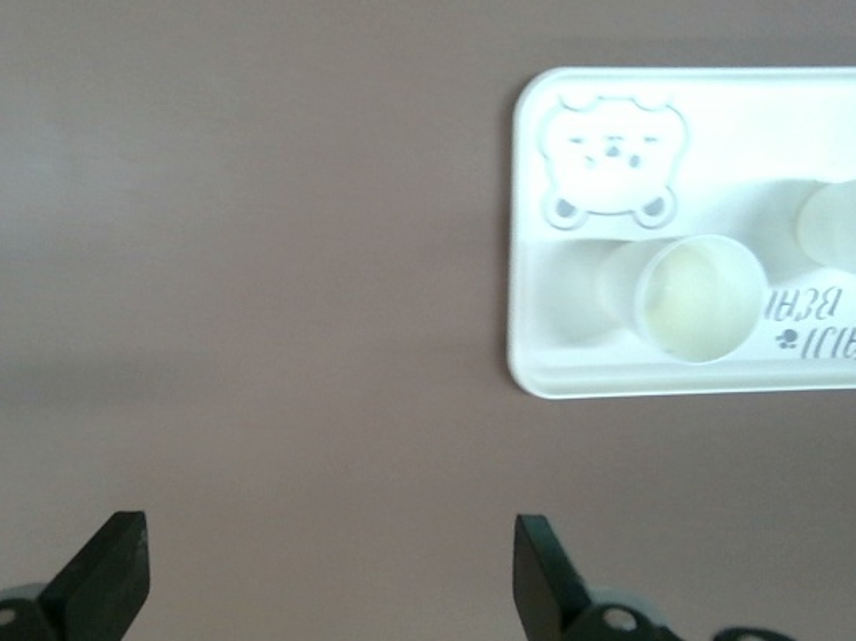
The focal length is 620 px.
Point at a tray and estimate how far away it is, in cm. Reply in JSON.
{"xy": [559, 354], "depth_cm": 44.0}
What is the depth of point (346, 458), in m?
0.449
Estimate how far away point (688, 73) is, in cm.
40.8
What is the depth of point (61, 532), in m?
0.448
